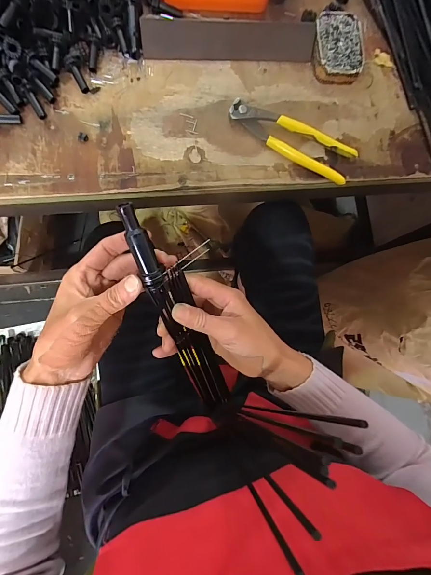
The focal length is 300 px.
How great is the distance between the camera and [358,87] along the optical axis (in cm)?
39.5

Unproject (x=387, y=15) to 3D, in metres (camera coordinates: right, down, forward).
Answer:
(0.231, -0.365, 0.398)

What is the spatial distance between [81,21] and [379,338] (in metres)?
0.699

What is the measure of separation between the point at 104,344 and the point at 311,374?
0.211 meters

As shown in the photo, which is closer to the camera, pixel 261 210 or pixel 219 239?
pixel 261 210

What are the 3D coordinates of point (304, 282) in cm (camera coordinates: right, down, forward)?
(13.1, -0.7, 43.7)

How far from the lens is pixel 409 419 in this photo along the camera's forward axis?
34.15 inches

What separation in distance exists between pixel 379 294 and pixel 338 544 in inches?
21.49

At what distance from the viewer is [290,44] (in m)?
0.389

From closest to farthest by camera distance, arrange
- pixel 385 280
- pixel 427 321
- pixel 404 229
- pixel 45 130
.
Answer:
pixel 45 130
pixel 427 321
pixel 385 280
pixel 404 229

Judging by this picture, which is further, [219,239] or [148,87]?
[219,239]

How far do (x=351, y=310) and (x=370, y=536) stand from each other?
21.77 inches

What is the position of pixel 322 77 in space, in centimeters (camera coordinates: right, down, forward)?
(13.8, -27.0, 38.0)

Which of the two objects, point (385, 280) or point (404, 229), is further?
point (404, 229)

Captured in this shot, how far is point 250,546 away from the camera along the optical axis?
196 mm

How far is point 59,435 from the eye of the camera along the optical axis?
0.930ft

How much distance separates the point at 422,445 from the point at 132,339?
376 mm

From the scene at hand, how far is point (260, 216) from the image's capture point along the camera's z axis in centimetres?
44.4

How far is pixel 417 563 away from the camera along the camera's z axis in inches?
6.58

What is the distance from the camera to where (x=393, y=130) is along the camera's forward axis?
39.1 centimetres

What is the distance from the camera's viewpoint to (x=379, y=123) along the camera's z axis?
0.392 metres

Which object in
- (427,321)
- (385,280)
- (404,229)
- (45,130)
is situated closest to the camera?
(45,130)

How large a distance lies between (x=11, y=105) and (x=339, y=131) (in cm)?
39.8
